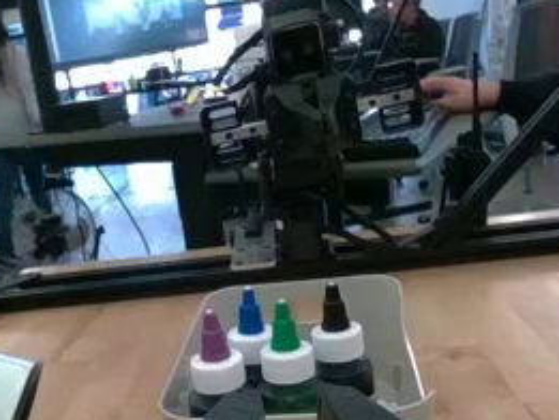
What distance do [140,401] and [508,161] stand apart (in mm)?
456

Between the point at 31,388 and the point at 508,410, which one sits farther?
the point at 508,410

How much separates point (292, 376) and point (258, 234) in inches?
19.74

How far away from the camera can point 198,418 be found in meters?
0.334

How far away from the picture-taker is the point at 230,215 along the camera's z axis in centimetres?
115.1

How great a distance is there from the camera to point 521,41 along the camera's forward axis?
3518 mm

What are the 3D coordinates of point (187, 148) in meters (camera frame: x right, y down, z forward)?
(-0.165, -0.105, 1.230)

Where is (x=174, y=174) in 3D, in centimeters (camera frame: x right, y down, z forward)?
(-19.1, -6.1, 124.9)

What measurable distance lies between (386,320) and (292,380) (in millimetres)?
153

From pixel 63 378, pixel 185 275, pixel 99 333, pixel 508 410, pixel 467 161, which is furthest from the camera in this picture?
pixel 467 161

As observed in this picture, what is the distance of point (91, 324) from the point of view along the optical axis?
28.15 inches

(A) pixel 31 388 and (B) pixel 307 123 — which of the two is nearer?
(A) pixel 31 388

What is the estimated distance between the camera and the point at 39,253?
3386mm

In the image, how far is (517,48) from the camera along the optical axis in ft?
11.564

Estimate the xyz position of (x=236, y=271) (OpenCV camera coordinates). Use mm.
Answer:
(-50, 69, 776)

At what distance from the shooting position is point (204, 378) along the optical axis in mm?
340

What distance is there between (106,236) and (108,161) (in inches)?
87.14

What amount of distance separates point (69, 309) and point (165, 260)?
0.137m

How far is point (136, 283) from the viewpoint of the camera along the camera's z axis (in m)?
0.779

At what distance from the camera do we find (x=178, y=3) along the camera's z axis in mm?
1704

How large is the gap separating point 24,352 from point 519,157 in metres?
0.541

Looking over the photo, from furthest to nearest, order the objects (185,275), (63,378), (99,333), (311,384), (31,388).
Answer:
1. (185,275)
2. (99,333)
3. (63,378)
4. (311,384)
5. (31,388)

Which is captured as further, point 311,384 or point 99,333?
point 99,333
